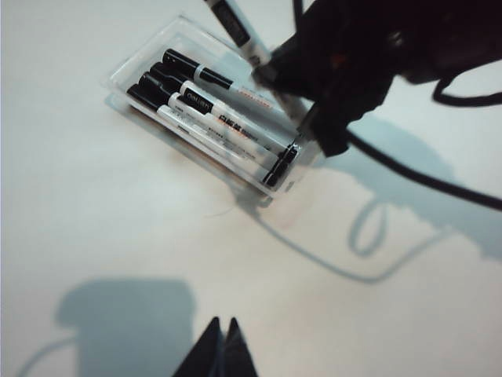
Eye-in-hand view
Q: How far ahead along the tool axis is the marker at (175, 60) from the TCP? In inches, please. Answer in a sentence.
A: For the fingertips to be even with the marker at (175, 60), the arm must advance 9.6 in.
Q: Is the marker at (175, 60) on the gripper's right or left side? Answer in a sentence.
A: The lateral correction needed for the marker at (175, 60) is to the left.
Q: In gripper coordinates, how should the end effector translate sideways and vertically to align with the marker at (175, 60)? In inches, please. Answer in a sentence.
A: Aligning the claw with the marker at (175, 60) in gripper coordinates takes 2.4 in left and 1.2 in up.
